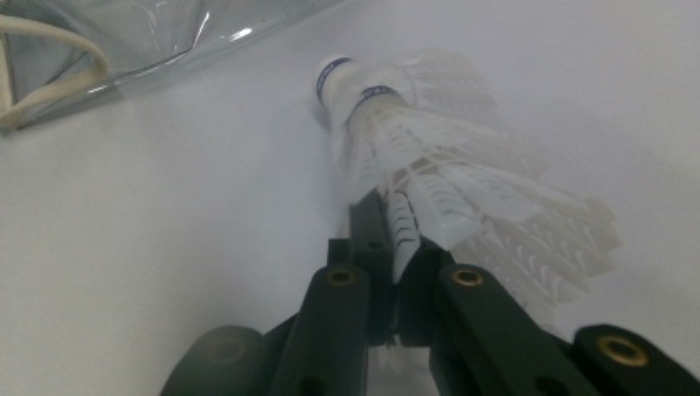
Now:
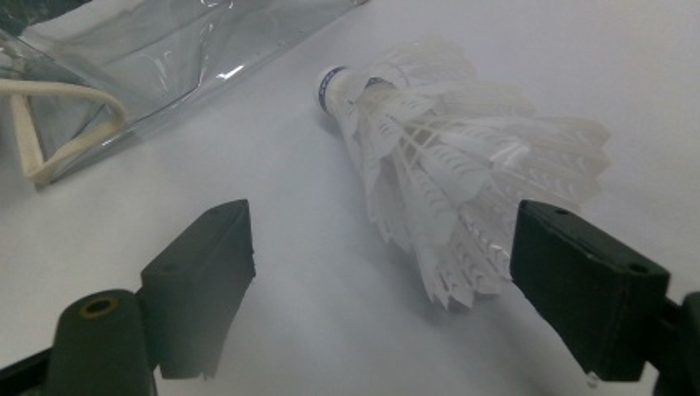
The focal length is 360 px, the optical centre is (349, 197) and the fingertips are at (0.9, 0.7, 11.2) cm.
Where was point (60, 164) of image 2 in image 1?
[30, 110]
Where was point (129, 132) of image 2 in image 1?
[111, 87]
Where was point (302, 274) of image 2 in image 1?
[272, 277]
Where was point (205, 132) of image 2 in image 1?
[193, 100]
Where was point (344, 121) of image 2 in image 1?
[340, 121]
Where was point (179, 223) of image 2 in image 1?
[150, 197]
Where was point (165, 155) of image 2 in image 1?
[147, 119]
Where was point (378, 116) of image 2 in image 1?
[375, 135]
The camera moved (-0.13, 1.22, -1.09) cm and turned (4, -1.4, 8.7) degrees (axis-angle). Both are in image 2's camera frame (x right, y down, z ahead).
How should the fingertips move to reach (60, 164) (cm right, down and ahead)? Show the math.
Match in image 1: (30, 110)
Lens distortion: small
With the camera's turn undone = (30, 110) rotated by (-4, 1.4, -8.7) degrees = (41, 184)
Parallax in y = 184 − 164 = 20 px
Pixels from centre = 184 − 197 = -13 px
Depth = (focal length × move down − pixels from centre × move ahead) ÷ parallax = (360 × 1.22 − (-13) × (-1.09)) ÷ 20 = (439.2 − 14.17) ÷ 20 = 425.03 ÷ 20 = 21.3 cm
Right of the camera ≈ -17.3 cm
Down from the camera ≈ -2.0 cm
From the fingertips = (right, down, depth) − fingertips = (-17.3, -2.0, 21.3) − (0.9, 0.7, 11.2) = (-18.2, -2.7, 10.1) cm
Between the fingers? no
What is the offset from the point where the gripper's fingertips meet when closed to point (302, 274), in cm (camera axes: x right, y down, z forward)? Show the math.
Match in image 1: (272, 277)
Lens distortion: small
With the camera's turn undone = (272, 277) rotated by (-4, 1.4, -8.7) degrees = (295, 314)
Parallax in y = 314 − 274 = 40 px
Pixels from centre = 314 − 197 = 117 px
Depth = (focal length × move down − pixels from centre × move ahead) ÷ parallax = (360 × 1.22 − 117 × (-1.09)) ÷ 40 = (439.2 − (-127.53)) ÷ 40 = 566.73 ÷ 40 = 14.2 cm
Right of the camera = (x − centre x) × depth ÷ focal length = (302 − 349) × 14.2 ÷ 360 = -1.9 cm
Down from the camera = (y − centre y) × depth ÷ focal length = (274 − 197) × 14.2 ÷ 360 = 3.0 cm
From the fingertips = (right, down, depth) − fingertips = (-1.9, 3.0, 14.2) − (0.9, 0.7, 11.2) = (-2.8, 2.3, 3.0) cm
Between the fingers? no
